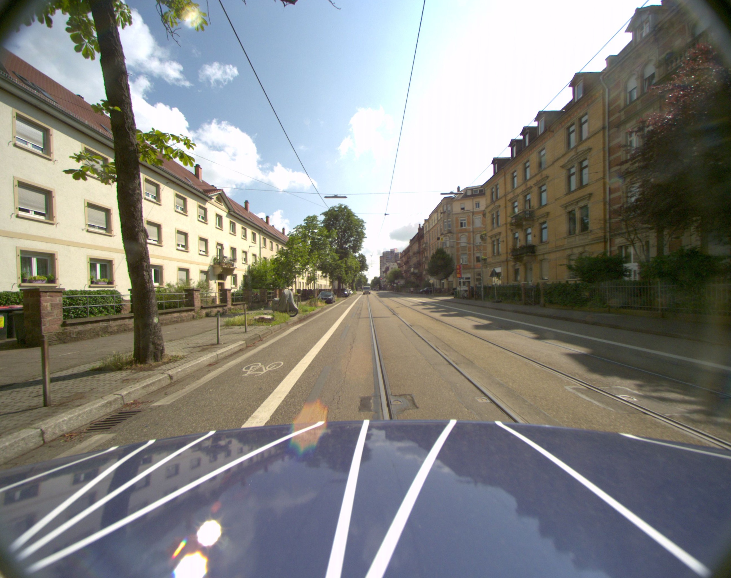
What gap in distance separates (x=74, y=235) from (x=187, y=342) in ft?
36.9

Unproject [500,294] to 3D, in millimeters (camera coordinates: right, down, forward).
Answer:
(11681, 241, 22507)

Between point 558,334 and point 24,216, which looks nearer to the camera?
point 558,334

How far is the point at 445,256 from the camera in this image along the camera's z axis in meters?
48.6

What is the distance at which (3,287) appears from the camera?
1045 cm

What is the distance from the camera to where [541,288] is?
16.3 meters

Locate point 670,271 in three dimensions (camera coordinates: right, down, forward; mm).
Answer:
(10771, -711, 9103)

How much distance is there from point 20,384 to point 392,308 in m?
17.1

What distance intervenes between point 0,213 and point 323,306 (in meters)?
17.3

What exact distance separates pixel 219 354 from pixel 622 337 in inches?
458

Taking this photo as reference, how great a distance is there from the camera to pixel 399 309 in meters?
18.9

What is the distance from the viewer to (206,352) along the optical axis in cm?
699

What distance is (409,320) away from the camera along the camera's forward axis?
12609mm

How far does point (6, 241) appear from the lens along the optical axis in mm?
10568

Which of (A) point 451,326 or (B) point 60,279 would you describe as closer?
(A) point 451,326

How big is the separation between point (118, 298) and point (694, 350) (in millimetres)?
17408

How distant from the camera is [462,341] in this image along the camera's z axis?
768 cm

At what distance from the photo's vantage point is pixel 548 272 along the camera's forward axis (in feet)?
81.2

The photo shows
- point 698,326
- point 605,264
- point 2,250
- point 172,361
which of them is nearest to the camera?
point 172,361

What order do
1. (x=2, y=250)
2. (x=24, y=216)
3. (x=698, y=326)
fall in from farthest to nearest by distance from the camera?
(x=24, y=216), (x=2, y=250), (x=698, y=326)

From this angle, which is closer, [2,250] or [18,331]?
[18,331]

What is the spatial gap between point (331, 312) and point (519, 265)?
23.1 m

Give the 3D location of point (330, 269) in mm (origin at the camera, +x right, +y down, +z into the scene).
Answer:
(-4959, -2982, 34937)
